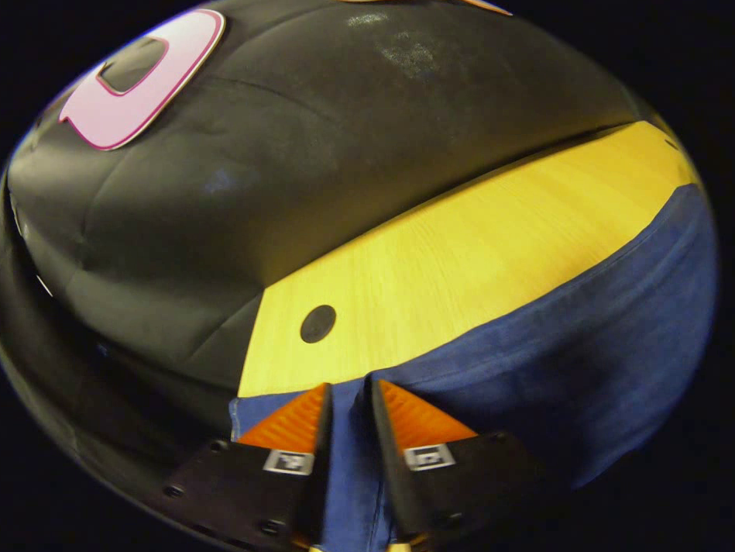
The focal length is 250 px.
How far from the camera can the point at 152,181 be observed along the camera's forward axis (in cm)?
18.3

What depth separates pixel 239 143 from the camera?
186 millimetres

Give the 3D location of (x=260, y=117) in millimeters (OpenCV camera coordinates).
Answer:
(-94, -167, 168)

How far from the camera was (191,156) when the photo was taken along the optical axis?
0.593ft

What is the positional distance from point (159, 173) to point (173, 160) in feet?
0.09

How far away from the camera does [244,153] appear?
19.7 centimetres

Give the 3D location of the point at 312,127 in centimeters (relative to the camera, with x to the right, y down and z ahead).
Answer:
(-4.8, -15.8, 18.8)

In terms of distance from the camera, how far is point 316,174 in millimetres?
234

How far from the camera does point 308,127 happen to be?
188mm

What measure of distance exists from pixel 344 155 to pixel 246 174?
0.342ft

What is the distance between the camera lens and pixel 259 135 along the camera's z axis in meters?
0.18

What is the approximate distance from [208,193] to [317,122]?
0.489ft

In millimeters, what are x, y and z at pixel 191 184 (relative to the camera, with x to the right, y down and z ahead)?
(-192, -118, 206)

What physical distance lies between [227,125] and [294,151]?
7.7 cm

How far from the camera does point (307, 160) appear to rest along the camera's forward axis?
0.22 m

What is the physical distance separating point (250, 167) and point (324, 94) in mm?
111

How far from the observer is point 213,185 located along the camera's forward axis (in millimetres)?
217
